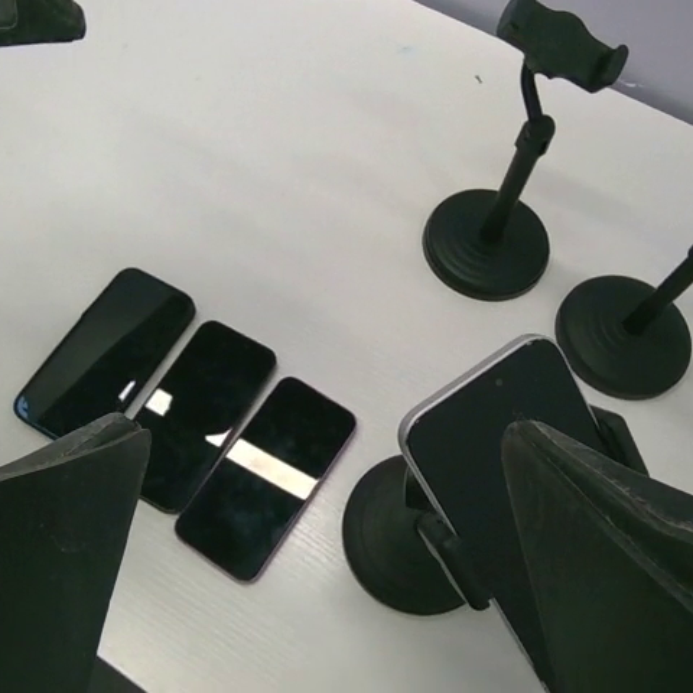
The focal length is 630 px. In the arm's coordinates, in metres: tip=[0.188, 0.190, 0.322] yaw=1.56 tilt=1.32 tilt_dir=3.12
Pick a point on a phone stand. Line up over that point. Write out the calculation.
Phone stand: at (407, 562)
Spot straight below the gripper: (309, 564)
Error right in the image ≈ 0.068 m
Error up in the image ≈ 0.001 m
Image right, in the arm's axes = (cos(yaw), sin(yaw)) = (cos(1.56), sin(1.56)) = (0.011, 1.000)
Image up, in the arm's axes = (-sin(yaw), cos(yaw)) = (-1.000, 0.011)
Move = error right * image right + error up * image up = 0.068 * (0.011, 1.000) + 0.001 * (-1.000, 0.011) = (0.000, 0.068) m
New position = tip + move = (0.188, 0.190) + (0.000, 0.068) = (0.188, 0.258) m
Length of the move = sqrt(0.000^2 + 0.068^2) = 0.068 m
Lined up before the move (within 0.02 m)? 0.068 >= 0.02, so no
